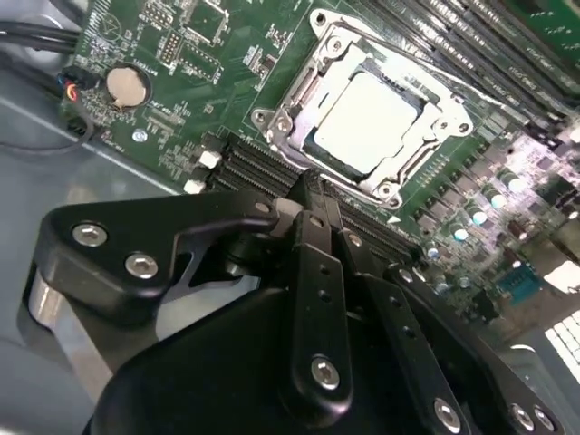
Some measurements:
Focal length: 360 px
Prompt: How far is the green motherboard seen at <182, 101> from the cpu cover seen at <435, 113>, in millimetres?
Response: 132 millimetres or so.

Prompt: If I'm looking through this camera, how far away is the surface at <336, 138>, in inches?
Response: I'd say 7.5 inches.

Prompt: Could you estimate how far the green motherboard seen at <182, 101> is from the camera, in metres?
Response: Roughly 0.191 metres.

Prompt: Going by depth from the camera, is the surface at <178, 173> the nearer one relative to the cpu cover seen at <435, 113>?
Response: no

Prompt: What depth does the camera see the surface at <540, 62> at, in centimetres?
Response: I'd estimate 17.1 centimetres.

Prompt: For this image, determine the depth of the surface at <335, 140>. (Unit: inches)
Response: Somewhere near 7.5 inches.

